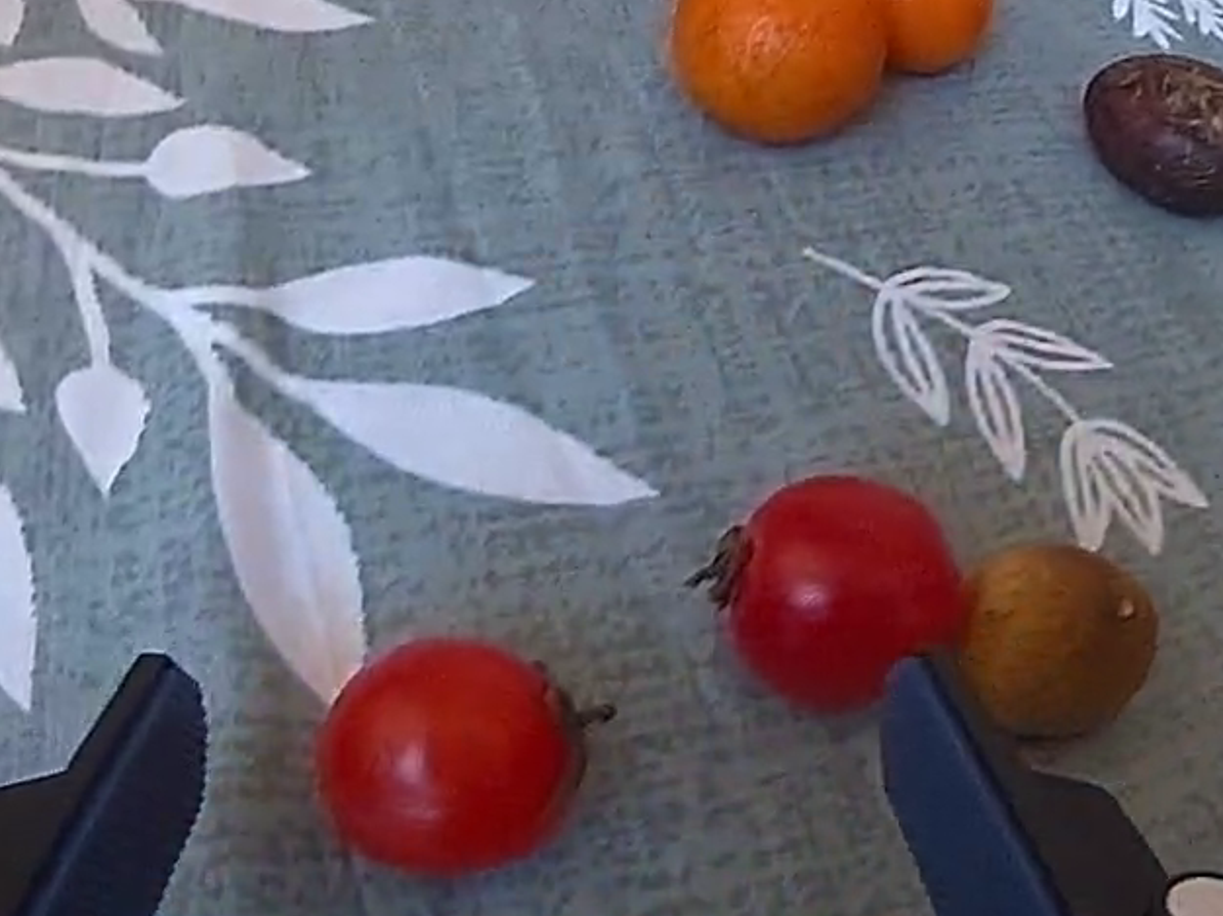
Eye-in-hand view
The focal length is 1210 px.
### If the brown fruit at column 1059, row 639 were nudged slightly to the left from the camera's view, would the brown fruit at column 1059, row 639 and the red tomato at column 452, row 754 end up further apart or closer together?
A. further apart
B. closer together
B

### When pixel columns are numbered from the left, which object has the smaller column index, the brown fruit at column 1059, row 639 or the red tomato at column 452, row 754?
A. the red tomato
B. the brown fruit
A

